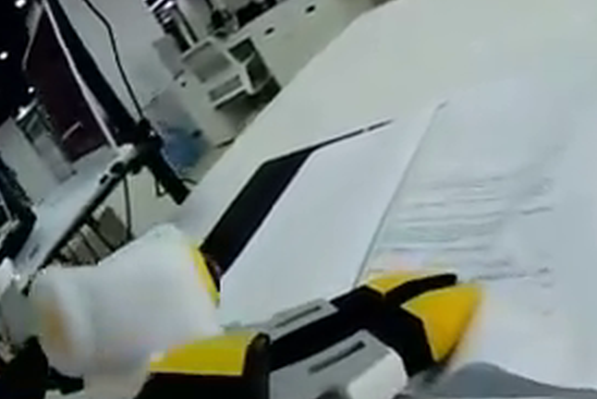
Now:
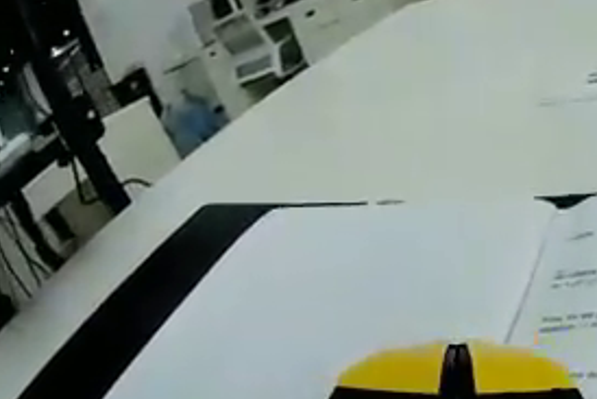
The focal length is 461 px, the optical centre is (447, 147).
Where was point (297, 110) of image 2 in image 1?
[302, 103]
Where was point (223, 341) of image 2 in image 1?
[308, 197]
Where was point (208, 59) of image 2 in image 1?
[179, 90]
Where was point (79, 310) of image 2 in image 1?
[195, 239]
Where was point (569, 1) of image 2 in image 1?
[470, 1]
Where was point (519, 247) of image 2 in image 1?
[426, 124]
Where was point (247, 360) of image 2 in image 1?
[323, 196]
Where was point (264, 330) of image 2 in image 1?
[328, 185]
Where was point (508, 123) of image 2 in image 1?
[426, 83]
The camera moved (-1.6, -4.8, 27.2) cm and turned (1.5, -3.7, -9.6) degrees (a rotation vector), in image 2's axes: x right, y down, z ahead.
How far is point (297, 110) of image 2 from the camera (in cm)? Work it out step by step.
Match in image 1: (302, 103)
Lens distortion: too large to triangulate
Depth by eye ≈ 49.9 cm
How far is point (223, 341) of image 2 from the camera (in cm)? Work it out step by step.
Match in image 1: (308, 197)
Lens distortion: too large to triangulate
Depth by eye ≈ 17.9 cm
